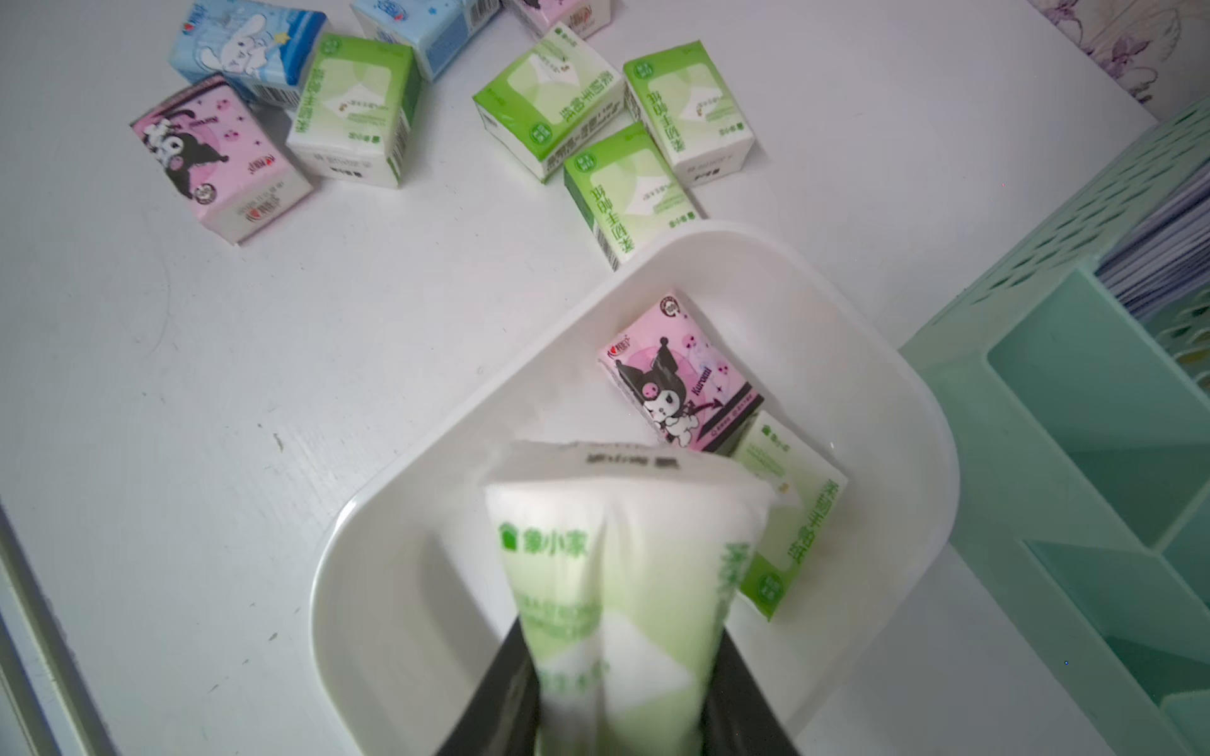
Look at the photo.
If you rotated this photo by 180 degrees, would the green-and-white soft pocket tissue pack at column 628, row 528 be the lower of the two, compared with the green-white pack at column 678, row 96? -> no
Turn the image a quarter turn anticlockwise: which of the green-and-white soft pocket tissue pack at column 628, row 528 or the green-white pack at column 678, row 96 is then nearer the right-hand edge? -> the green-and-white soft pocket tissue pack
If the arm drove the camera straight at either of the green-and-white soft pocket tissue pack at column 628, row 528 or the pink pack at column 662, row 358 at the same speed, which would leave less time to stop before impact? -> the green-and-white soft pocket tissue pack
